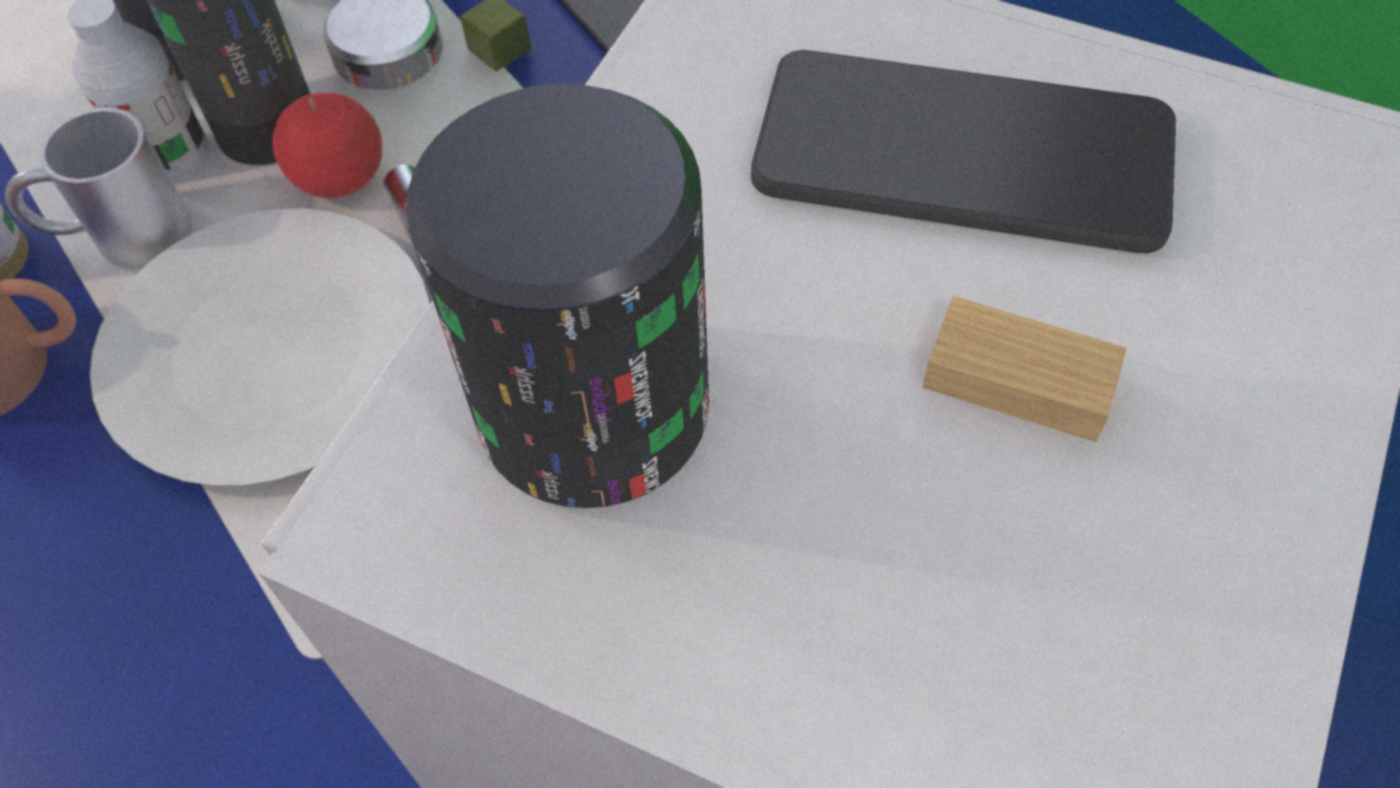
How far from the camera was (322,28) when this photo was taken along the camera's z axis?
1005mm

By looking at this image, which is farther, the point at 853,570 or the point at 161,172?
the point at 161,172

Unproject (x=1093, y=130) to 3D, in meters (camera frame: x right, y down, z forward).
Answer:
(0.141, -0.095, 0.458)

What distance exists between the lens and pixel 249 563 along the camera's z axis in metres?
0.76

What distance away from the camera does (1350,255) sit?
43.5 cm

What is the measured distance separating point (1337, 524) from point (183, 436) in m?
0.66

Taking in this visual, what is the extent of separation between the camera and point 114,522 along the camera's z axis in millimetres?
777

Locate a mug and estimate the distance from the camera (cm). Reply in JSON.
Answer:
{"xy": [113, 201], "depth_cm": 82.4}

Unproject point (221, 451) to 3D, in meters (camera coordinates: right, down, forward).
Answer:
(-0.295, 0.035, 0.786)

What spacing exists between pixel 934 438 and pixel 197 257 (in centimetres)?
63.5

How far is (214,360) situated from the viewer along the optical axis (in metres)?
0.83

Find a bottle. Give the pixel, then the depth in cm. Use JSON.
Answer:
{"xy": [136, 84], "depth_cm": 84.5}

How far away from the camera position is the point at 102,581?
756 mm

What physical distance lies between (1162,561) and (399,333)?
1.868 ft

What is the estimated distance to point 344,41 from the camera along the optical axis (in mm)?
946

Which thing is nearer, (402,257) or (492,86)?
(402,257)

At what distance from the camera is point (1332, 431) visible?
39.8 centimetres

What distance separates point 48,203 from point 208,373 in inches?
8.34

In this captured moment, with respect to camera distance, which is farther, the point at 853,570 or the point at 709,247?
the point at 709,247
